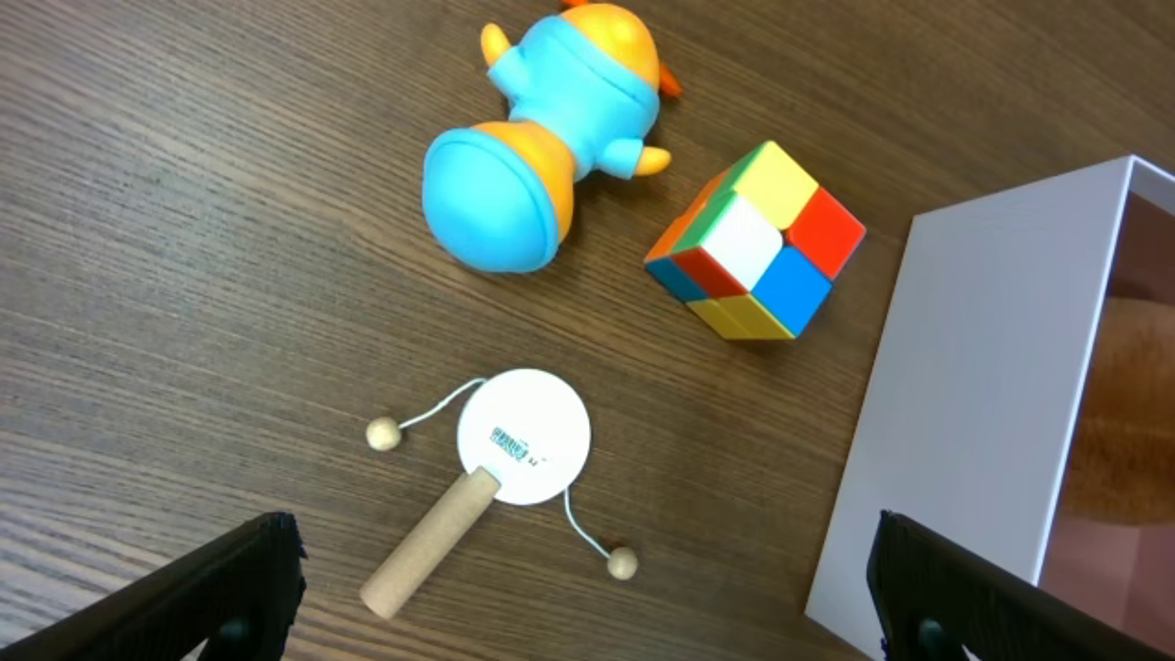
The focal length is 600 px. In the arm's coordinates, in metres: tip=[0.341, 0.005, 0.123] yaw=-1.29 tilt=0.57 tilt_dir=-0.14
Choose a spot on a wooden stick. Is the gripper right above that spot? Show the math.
Wooden stick: pixel (467, 498)
Where the gripper would land: (496, 444)
Gap right in the image ≈ -0.010 m
Gap up in the image ≈ -0.018 m
Image right, in the arm's axes = (cos(yaw), sin(yaw)) = (cos(-1.29), sin(-1.29)) = (0.277, -0.961)
Image up, in the arm's axes = (-sin(yaw), cos(yaw)) = (0.961, 0.277)
Move = gap right × image right + gap up × image up = -0.010 × (0.277, -0.961) + (-0.018) × (0.961, 0.277) = (-0.020, 0.005) m
Goal = tip + move = (0.341, 0.005) + (-0.020, 0.005) = (0.321, 0.010) m
Distance to move = √((-0.020)² + 0.005²) = 0.021 m
Lined up (within 0.02 m)? 0.021 ≥ 0.02, so no
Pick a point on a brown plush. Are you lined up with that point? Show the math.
Brown plush: pixel (1120, 452)
Where the gripper would land: (496, 444)
Gap right in the image ≈ 0.218 m
Gap up in the image ≈ -0.001 m
Image right, in the arm's axes = (cos(yaw), sin(yaw)) = (cos(-1.29), sin(-1.29)) = (0.277, -0.961)
Image up, in the arm's axes = (-sin(yaw), cos(yaw)) = (0.961, 0.277)
Move = gap right × image right + gap up × image up = 0.218 × (0.277, -0.961) + (-0.001) × (0.961, 0.277) = (0.059, -0.210) m
Goal = tip + move = (0.341, 0.005) + (0.059, -0.210) = (0.400, -0.205) m
Distance to move = √(0.059² + (-0.210)²) = 0.218 m
Lined up (within 0.02 m)? 0.218 ≥ 0.02, so no
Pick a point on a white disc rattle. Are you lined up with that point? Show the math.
White disc rattle: pixel (524, 428)
Where the gripper would land: (496, 444)
Gap right in the image ≈ 0.010 m
Gap up in the image ≈ 0.006 m
Image right, in the arm's axes = (cos(yaw), sin(yaw)) = (cos(-1.29), sin(-1.29)) = (0.277, -0.961)
Image up, in the arm's axes = (-sin(yaw), cos(yaw)) = (0.961, 0.277)
Move = gap right × image right + gap up × image up = 0.010 × (0.277, -0.961) + 0.006 × (0.961, 0.277) = (0.009, -0.008) m
Goal = tip + move = (0.341, 0.005) + (0.009, -0.008) = (0.350, -0.003) m
Distance to move = √(0.009² + (-0.008)²) = 0.012 m
Lined up (within 0.02 m)? 0.012 < 0.02, so yes
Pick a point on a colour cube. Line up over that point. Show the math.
Colour cube: pixel (748, 257)
Where the gripper would land: (496, 444)
Gap right in the image ≈ 0.080 m
Gap up in the image ≈ 0.067 m
Image right, in the arm's axes = (cos(yaw), sin(yaw)) = (cos(-1.29), sin(-1.29)) = (0.277, -0.961)
Image up, in the arm's axes = (-sin(yaw), cos(yaw)) = (0.961, 0.277)
Move = gap right × image right + gap up × image up = 0.080 × (0.277, -0.961) + 0.067 × (0.961, 0.277) = (0.087, -0.058) m
Goal = tip + move = (0.341, 0.005) + (0.087, -0.058) = (0.428, -0.053) m
Distance to move = √(0.087² + (-0.058)²) = 0.105 m
Lined up before the move (within 0.02 m)? 0.105 ≥ 0.02, so no
